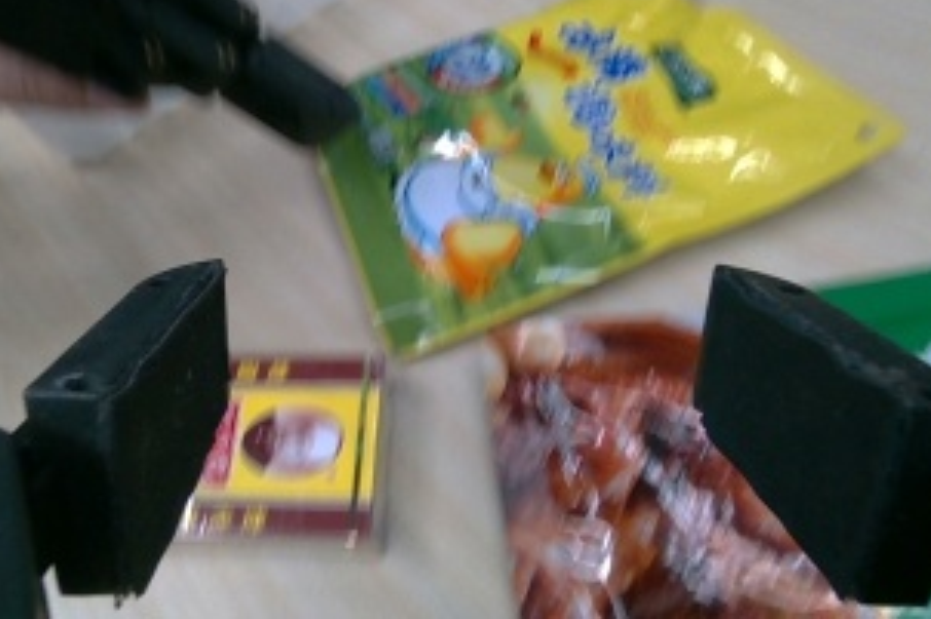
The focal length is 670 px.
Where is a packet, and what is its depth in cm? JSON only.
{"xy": [611, 124], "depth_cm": 27.3}
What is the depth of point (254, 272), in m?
0.279
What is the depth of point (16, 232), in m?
0.314
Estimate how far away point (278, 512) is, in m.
0.198
